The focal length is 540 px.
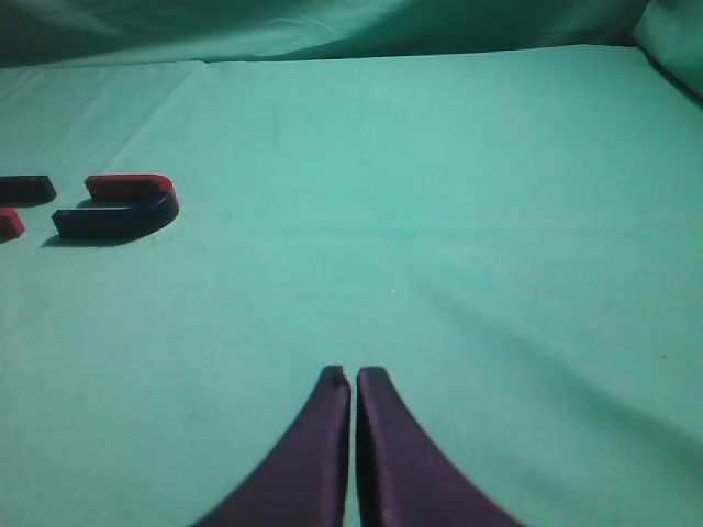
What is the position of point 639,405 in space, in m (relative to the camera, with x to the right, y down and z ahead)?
(0.134, 0.076, 0.255)

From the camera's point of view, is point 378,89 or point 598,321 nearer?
point 598,321

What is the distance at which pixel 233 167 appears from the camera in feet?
1.520

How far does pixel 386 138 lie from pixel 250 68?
0.248m

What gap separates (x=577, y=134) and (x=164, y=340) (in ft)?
1.205

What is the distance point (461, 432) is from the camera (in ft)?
0.821

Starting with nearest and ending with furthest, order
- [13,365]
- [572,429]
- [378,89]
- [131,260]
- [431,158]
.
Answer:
[572,429], [13,365], [131,260], [431,158], [378,89]

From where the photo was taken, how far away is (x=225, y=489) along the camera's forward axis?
0.234 m

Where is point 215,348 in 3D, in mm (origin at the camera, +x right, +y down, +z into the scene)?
(-76, 58, 299)

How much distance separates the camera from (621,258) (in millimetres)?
337

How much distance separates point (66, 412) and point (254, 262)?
136 mm

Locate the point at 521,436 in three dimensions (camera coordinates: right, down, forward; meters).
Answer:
(0.076, 0.088, 0.246)

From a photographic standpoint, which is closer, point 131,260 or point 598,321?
point 598,321

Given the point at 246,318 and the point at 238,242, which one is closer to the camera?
the point at 246,318

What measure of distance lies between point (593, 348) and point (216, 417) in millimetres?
195

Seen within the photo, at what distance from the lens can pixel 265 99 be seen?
57.4 centimetres

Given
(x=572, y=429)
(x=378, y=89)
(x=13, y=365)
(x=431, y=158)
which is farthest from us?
(x=378, y=89)

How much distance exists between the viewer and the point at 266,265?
0.355 m

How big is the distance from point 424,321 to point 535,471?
0.322 ft

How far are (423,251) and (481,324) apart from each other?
7.2 centimetres

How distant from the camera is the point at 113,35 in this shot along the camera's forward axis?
26.31 inches

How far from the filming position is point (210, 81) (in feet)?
2.034

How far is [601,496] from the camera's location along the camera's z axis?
0.223m
